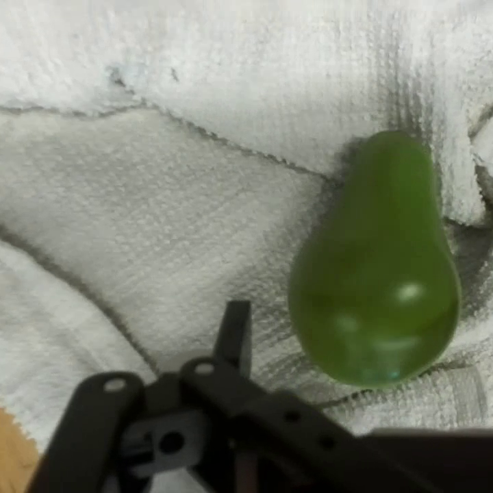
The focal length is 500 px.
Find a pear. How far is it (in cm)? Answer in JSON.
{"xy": [376, 274], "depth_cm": 15.6}
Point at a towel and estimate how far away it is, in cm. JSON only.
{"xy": [126, 177], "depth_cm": 19.1}
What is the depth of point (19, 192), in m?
0.176
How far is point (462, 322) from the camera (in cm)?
21.9
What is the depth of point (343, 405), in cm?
21.8
